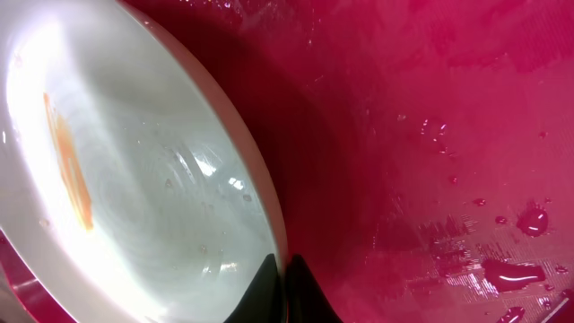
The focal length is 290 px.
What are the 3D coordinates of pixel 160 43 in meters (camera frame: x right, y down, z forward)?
(-0.039, -0.037, 0.092)

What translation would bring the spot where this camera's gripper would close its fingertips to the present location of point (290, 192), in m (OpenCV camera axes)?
(0.002, -0.023, 0.009)

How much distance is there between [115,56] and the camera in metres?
0.101

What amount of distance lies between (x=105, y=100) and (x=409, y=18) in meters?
0.108

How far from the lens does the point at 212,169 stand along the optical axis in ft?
0.331

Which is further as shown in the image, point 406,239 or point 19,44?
point 19,44

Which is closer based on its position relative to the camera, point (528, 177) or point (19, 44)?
point (528, 177)

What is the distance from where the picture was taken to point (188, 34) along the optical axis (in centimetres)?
9.6

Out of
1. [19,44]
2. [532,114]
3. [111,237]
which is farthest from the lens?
[111,237]

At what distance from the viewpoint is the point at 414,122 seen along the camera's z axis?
0.080m

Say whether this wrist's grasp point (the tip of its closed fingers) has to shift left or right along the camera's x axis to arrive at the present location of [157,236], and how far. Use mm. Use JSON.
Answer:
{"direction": "left", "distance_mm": 56}

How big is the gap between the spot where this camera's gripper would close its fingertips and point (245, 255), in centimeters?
2.1

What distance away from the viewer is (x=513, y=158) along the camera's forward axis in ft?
0.243

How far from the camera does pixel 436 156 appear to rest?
0.081 metres

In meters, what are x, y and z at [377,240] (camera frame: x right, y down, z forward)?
(0.031, 0.027, 0.097)

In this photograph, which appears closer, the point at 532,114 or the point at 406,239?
the point at 532,114

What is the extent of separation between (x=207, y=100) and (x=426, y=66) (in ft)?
0.204

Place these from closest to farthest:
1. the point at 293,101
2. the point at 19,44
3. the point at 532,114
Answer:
the point at 532,114 < the point at 293,101 < the point at 19,44

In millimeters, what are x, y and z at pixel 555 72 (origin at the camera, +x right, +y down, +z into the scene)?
(61, -20, 65)

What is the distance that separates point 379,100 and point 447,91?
17mm

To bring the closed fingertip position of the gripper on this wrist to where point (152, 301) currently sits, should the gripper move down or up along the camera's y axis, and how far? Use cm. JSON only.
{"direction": "down", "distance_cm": 3.5}

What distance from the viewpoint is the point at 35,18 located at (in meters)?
0.109

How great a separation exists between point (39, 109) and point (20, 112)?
14mm

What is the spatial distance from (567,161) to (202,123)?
0.326ft

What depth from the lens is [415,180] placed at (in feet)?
0.280

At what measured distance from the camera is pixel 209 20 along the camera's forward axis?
9.2 cm
